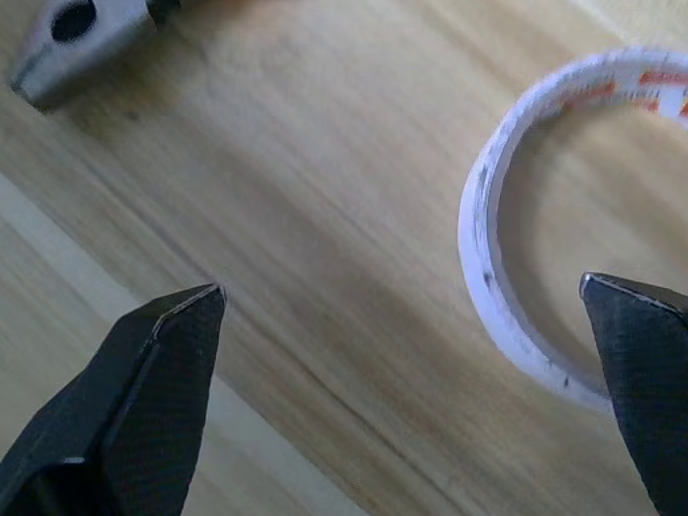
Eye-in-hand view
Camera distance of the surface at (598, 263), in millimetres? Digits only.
138

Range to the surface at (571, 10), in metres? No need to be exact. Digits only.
0.15

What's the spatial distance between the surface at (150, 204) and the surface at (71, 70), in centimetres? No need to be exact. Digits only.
4

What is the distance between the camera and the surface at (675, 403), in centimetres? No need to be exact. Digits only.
7

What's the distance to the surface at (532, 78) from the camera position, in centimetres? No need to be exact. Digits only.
15

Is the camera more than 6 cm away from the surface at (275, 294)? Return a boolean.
True

